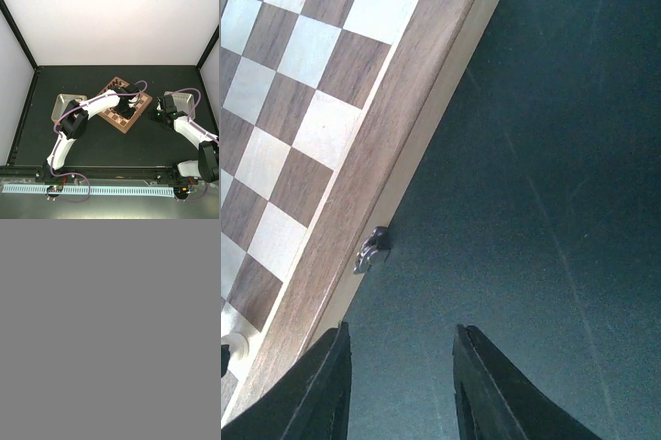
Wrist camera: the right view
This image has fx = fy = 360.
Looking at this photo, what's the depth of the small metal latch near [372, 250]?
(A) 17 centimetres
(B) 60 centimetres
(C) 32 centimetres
A
